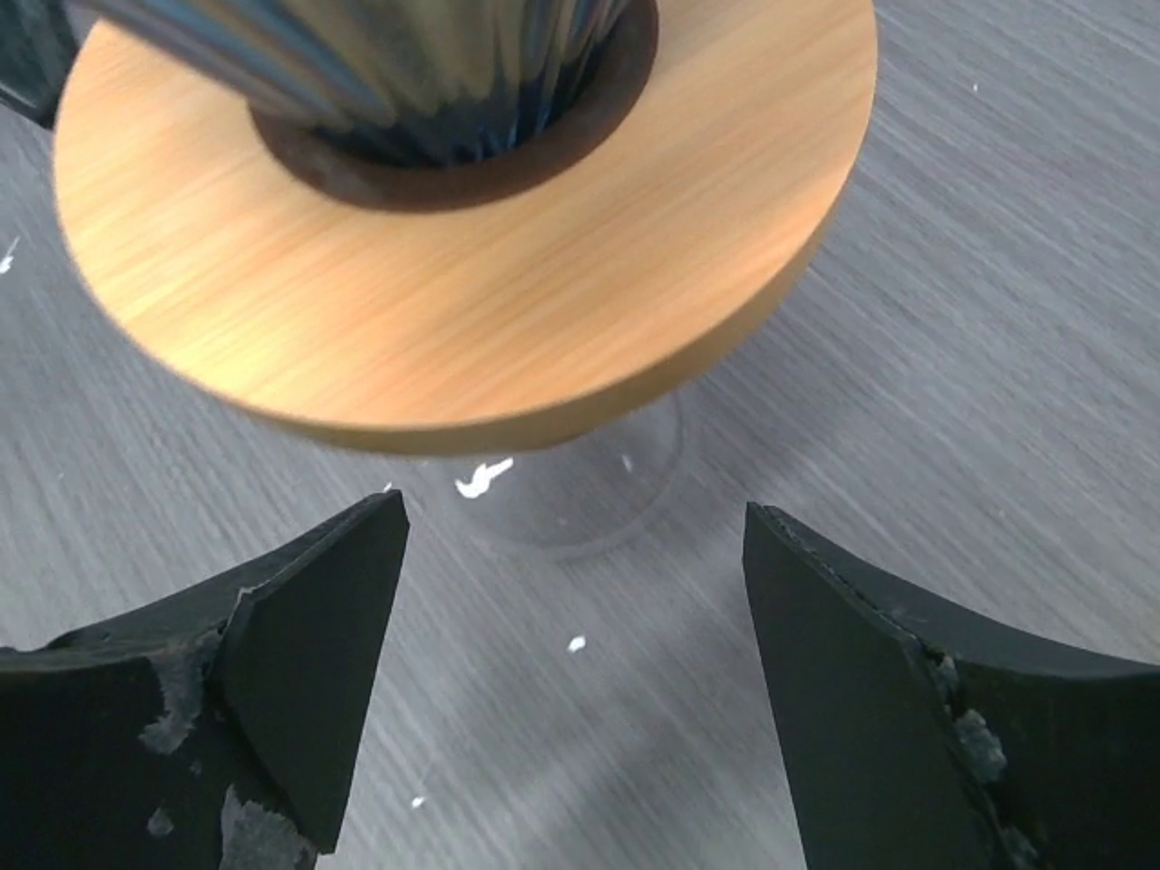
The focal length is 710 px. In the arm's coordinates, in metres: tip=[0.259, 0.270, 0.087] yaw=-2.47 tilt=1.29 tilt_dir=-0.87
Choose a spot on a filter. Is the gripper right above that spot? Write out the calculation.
Filter: at (408, 82)
Where the gripper would land: (569, 520)
Offset right in the picture ≈ -0.006 m
Offset up in the picture ≈ 0.020 m
Picture right, in the arm's axes = (cos(yaw), sin(yaw)) = (cos(-2.47), sin(-2.47)) = (-0.783, -0.622)
Picture up, in the arm's axes = (-sin(yaw), cos(yaw)) = (0.622, -0.783)
Move = offset right · picture right + offset up · picture up = -0.006 · (-0.783, -0.622) + 0.020 · (0.622, -0.783) = (0.017, -0.012) m
Goal = tip + move = (0.259, 0.270) + (0.017, -0.012) = (0.276, 0.258) m
Length of the move = √(0.017² + (-0.012)²) = 0.021 m
Lined up (within 0.02 m)? 0.021 ≥ 0.02, so no
